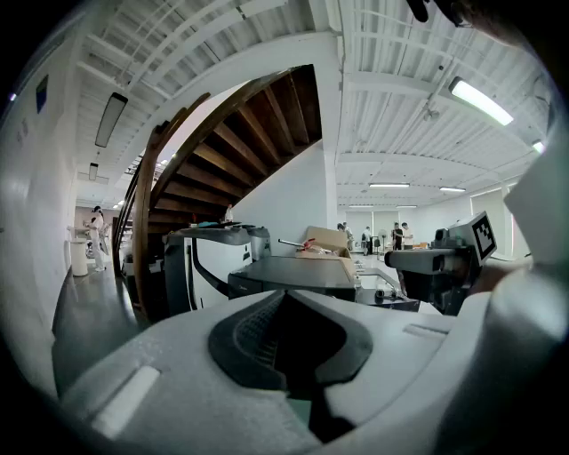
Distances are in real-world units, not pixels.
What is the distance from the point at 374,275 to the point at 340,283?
1.239m

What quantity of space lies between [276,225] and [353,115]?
1.995 meters

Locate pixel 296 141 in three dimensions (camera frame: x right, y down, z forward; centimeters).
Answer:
(19.1, -130.8, 190.7)

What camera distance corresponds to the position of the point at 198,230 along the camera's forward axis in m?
0.905

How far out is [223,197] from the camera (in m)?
2.106

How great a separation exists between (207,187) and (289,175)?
1.264m

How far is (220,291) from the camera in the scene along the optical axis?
822 mm

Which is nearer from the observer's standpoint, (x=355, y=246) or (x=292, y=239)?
(x=292, y=239)

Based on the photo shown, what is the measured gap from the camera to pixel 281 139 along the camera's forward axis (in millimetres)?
1615

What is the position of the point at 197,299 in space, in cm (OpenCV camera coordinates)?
(-62.9, 54.2, 80.2)

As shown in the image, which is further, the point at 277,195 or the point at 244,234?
the point at 277,195

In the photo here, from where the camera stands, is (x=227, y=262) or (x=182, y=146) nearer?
(x=227, y=262)

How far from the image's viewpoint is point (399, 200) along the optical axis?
172.89 inches

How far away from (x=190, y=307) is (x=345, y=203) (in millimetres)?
5336

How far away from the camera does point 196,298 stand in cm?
80.3

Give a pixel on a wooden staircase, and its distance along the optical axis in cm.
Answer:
(222, 152), 139.1 cm

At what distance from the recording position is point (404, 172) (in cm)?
280.7

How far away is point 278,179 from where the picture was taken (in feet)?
7.014
